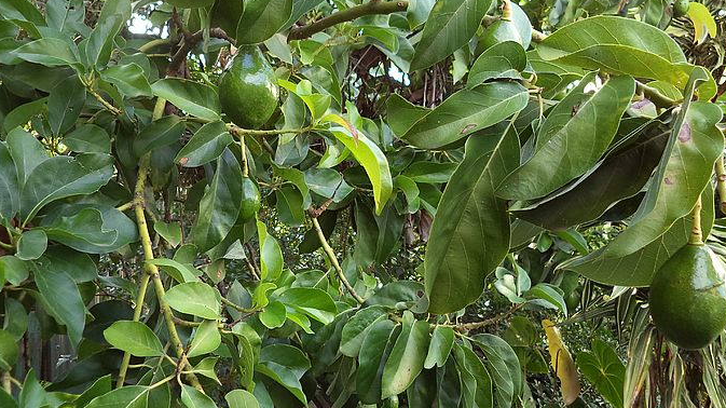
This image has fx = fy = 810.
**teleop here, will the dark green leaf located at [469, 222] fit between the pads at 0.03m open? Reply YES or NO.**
NO

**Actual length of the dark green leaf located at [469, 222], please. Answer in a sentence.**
I'd guess 0.193m.

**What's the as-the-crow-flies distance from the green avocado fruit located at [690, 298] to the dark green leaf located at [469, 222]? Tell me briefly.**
Best guess: 0.221m.

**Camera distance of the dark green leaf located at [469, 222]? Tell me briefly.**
Roughly 0.819m.

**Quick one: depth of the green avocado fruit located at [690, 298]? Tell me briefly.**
Approximately 0.755m.

